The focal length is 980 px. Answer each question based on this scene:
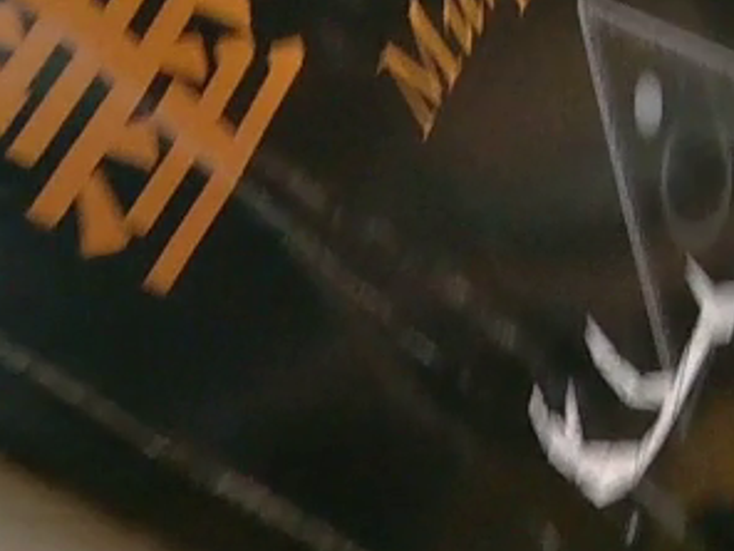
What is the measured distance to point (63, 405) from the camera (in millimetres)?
78

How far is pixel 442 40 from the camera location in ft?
0.33

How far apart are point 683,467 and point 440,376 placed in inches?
2.04

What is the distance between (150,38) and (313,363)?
1.24 inches

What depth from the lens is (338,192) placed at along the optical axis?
9.2cm

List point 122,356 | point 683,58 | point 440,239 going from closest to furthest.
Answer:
point 122,356 → point 440,239 → point 683,58

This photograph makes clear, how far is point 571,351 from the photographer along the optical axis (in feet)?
0.38

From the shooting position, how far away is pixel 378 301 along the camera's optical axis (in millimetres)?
96

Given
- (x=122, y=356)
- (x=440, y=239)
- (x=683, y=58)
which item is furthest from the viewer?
(x=683, y=58)

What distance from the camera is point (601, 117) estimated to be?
11.8 centimetres

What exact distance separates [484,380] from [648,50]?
0.05 metres

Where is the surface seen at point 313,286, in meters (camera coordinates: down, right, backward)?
(0.001, -0.005, -0.091)

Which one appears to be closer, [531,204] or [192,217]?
[192,217]

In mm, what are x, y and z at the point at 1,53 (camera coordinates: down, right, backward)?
(-16, -26, -73)

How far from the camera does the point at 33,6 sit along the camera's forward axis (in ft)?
0.24

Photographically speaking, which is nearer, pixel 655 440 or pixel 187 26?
pixel 187 26

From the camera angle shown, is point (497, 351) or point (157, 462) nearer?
point (157, 462)

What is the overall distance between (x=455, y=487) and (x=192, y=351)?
0.118ft

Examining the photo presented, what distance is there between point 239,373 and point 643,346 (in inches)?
2.43

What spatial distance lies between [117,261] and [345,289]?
0.076 ft

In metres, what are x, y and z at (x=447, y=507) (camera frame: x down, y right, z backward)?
(0.025, 0.009, -0.104)

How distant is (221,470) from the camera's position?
0.09 meters

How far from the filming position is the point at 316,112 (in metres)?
0.09
